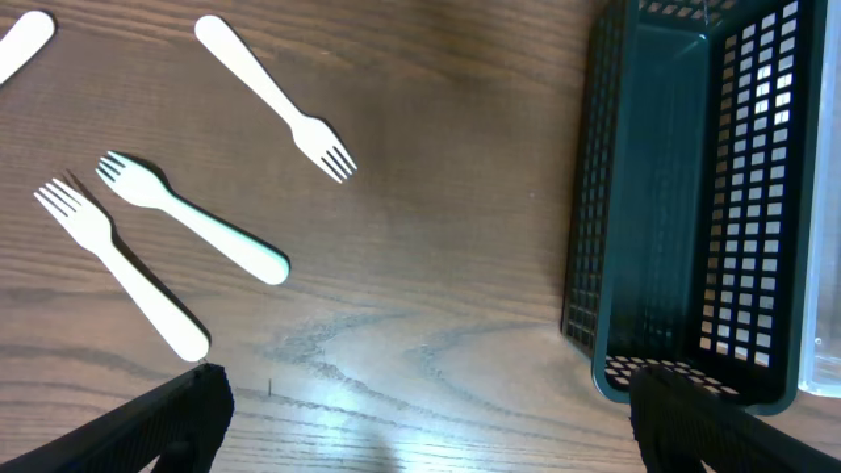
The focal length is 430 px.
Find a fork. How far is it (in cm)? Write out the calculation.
Position in the image: (76, 214)
Opposite edges: (49, 183), (205, 354)
Size in pixels = √((205 - 49)² + (354 - 183)²) = 231 px
Physical size ≈ 16.7 cm
Depth = focal length × physical size / size in pixels = 430 × 16.7 / 231 = 31.1 cm
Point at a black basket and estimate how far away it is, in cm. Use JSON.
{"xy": [697, 175], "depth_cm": 34.3}
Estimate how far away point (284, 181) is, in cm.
32.0
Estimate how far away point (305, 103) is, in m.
0.32
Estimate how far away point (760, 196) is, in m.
0.29
